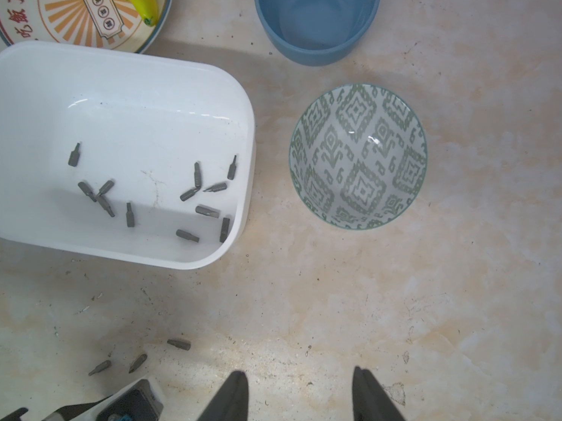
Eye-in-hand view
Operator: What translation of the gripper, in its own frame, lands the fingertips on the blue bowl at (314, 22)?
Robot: You'd move 1 centimetre right, 15 centimetres up and 28 centimetres forward.
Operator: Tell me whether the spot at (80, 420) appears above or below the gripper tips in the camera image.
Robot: In the camera image, the spot at (80, 420) is below the gripper tips.
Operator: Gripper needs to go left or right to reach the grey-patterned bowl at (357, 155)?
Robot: Pretty sure it's right.
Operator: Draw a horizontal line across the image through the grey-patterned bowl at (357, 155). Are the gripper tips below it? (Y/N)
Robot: Y.
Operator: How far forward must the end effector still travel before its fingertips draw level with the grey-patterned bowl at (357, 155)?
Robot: 21 centimetres more.
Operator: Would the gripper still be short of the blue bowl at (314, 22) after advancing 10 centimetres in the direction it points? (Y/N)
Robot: Y
